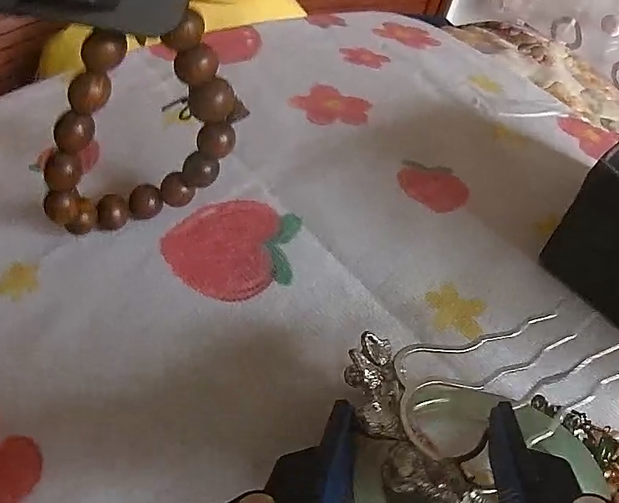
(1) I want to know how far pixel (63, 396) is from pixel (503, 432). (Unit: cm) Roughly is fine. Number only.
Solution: 12
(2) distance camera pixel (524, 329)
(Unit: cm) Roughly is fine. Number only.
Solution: 16
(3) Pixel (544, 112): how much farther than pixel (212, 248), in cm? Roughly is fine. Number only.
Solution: 12
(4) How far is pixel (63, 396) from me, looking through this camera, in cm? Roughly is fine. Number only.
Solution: 13
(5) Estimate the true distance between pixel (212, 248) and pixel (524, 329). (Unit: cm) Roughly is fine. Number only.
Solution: 12
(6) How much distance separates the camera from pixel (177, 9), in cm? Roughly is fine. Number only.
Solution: 11
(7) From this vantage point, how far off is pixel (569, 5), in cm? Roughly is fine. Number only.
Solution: 162
